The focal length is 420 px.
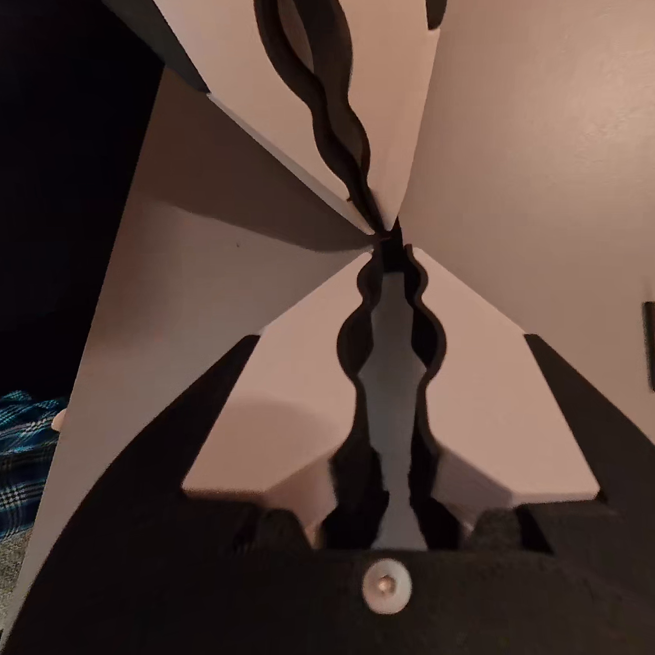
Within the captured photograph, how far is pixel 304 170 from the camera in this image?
0.120 meters

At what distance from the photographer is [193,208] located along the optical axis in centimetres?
16.8

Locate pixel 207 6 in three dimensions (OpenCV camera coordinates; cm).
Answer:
(-2.5, -7.1, 9.3)

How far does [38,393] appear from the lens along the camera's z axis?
21.2 centimetres

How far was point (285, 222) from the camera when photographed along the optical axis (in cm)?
16.1

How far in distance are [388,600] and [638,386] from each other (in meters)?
0.132

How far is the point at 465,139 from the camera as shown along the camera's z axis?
0.464 feet

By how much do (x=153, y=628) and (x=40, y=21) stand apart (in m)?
0.185

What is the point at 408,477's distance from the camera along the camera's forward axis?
0.160m

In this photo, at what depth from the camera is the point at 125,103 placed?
171 millimetres

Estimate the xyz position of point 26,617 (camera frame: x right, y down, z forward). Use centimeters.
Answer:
(-3.4, 3.3, 5.9)

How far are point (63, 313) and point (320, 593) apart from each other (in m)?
0.179

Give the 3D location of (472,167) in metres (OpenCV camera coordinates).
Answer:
(0.053, -0.058, 0.142)

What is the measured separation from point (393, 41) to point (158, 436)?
0.095 meters

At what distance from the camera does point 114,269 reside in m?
0.178

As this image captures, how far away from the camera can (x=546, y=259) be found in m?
0.140
